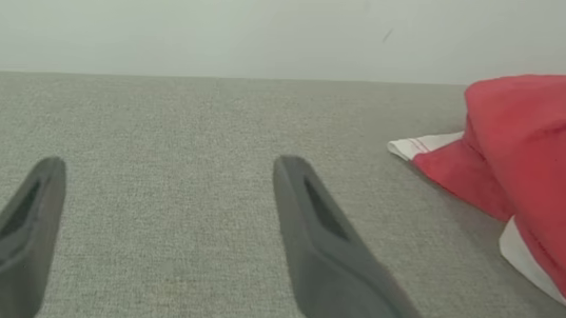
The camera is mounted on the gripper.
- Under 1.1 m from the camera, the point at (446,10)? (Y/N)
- Y
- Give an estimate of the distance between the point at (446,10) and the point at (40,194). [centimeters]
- 64.3 cm
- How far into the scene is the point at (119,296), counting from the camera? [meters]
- 0.226 m
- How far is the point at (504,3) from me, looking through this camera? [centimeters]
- 67.0 cm
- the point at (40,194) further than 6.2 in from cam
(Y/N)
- N
